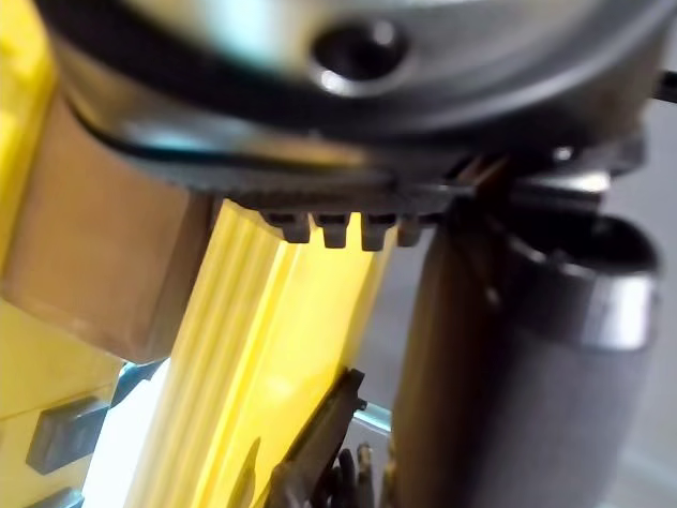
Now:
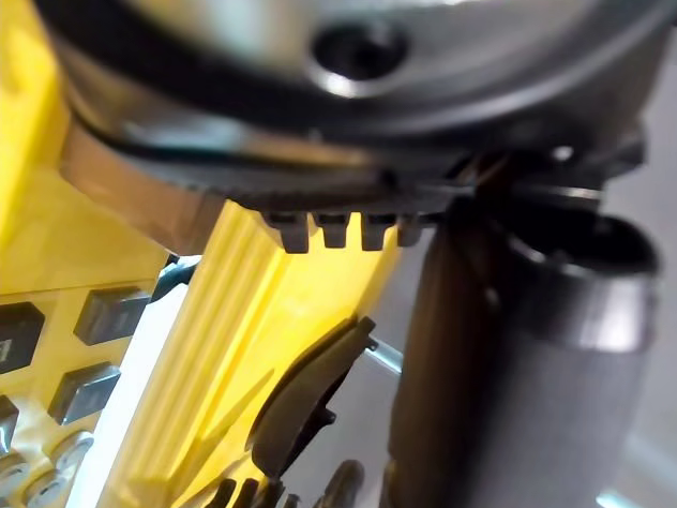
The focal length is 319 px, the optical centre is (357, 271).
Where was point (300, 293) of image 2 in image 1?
[262, 406]
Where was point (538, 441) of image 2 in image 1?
moved
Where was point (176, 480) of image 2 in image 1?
out of view
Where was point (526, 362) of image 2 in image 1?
on the gripper
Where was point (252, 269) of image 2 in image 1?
[206, 407]
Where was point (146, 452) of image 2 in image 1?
out of view
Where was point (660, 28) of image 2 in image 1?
on the gripper
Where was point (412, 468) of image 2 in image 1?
on the gripper
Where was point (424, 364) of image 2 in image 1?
on the gripper
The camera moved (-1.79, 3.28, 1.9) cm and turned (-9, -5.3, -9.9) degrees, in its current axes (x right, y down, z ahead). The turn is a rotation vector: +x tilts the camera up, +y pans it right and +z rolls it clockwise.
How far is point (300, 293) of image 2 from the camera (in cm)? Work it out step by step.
Match in image 1: (262, 406)
Lens distortion: small
Without the rotation = (262, 406) rotated by (9, 5.3, 9.9) degrees = (281, 334)
Parallax in y = 334 - 293 = 41 px
Pixels from centre = 334 - 271 = 63 px
Depth = (focal length * move down - pixels from centre * move ahead) / parallax = (319 * 3.28 - 63 * 1.9) / 41 = (1046.32 - 119.7) / 41 = 926.62 / 41 = 22.6 cm
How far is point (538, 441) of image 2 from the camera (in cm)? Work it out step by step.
Match in image 1: it moved, so can't triangulate
Depth: about 4.7 cm
